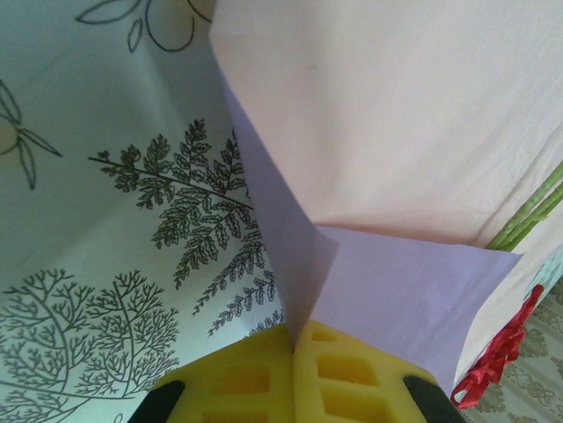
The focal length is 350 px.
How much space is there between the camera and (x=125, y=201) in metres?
0.072

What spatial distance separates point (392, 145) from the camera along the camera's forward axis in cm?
11.9

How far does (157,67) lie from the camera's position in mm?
63

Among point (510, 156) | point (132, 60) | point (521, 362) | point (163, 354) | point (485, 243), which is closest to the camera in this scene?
point (132, 60)

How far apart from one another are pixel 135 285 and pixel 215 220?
24 mm

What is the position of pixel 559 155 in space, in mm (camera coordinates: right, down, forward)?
(205, -42, 253)

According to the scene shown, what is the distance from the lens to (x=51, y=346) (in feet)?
0.253

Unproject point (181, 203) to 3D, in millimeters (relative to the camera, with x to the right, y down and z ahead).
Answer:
(-23, -2, 80)

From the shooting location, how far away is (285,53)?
0.078 m

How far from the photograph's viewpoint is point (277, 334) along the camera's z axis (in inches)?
3.27

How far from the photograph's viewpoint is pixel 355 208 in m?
0.124

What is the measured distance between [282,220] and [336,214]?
0.118 feet

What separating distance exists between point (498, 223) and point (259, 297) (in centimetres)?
20.0

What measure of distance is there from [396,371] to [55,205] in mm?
70

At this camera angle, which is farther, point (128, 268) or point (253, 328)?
point (253, 328)

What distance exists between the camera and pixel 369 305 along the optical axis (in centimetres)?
16.0

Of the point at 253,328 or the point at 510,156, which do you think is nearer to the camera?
the point at 253,328

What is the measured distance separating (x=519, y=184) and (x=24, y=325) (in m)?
0.266

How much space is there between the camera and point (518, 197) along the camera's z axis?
0.783 ft

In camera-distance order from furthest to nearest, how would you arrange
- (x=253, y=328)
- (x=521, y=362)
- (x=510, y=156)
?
(x=521, y=362)
(x=510, y=156)
(x=253, y=328)

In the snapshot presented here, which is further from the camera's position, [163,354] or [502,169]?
[502,169]

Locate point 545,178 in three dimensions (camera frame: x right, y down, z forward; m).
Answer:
(0.197, -0.025, 0.257)

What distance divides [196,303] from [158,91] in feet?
0.190
